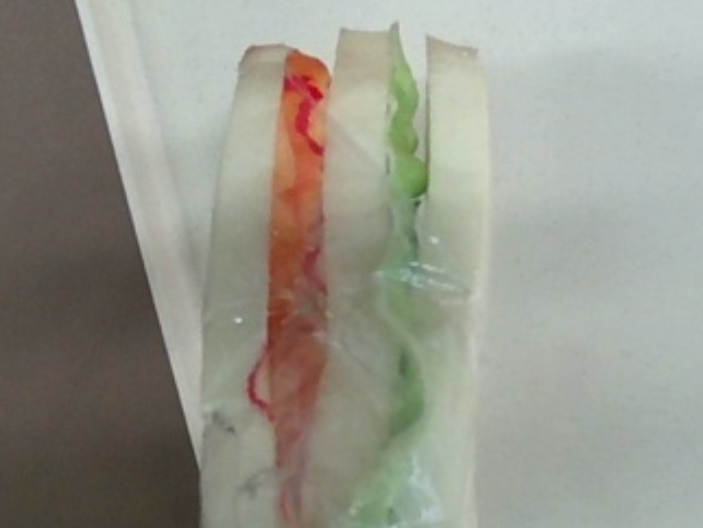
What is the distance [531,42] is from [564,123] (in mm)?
24

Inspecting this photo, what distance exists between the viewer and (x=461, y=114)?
0.422ft

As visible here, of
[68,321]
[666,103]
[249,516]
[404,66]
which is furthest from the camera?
[68,321]

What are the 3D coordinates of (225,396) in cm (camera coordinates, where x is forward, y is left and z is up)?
(11.7, 1.7, -1.8)

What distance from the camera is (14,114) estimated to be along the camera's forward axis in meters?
0.264

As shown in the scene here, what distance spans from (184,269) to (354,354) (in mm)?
154

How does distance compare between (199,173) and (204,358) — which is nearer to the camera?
(204,358)

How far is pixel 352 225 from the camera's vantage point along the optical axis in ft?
0.394

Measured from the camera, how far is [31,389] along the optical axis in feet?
0.943

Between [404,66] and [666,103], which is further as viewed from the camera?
[666,103]

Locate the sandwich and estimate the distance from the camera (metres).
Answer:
(343,426), 0.112 metres

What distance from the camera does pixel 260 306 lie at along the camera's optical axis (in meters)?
0.119

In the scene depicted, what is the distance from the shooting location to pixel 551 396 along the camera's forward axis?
0.254 metres

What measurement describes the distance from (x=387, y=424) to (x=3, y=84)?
0.201 metres

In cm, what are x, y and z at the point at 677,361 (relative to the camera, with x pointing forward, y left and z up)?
(24.6, -9.7, -2.9)

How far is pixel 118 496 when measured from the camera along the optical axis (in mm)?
292

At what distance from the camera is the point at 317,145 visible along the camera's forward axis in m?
0.127

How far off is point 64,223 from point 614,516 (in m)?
0.195
